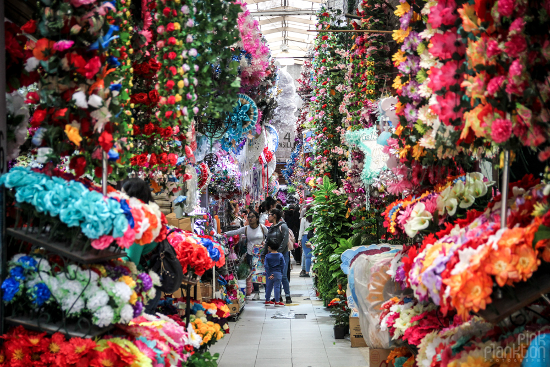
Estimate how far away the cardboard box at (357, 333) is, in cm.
575.0
